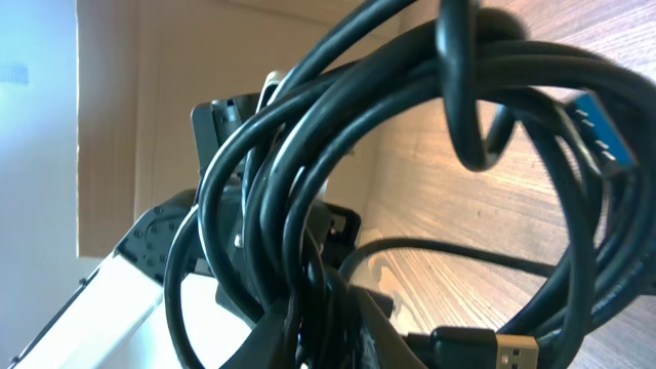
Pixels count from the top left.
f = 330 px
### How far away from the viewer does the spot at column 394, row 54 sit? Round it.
About 3 inches.

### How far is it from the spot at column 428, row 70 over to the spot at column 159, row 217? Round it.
About 9 inches.

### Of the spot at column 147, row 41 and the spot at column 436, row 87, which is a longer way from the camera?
The spot at column 147, row 41.

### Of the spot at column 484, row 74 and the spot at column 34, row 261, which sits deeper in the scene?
The spot at column 34, row 261.

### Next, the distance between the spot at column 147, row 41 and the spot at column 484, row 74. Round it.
About 34 inches.

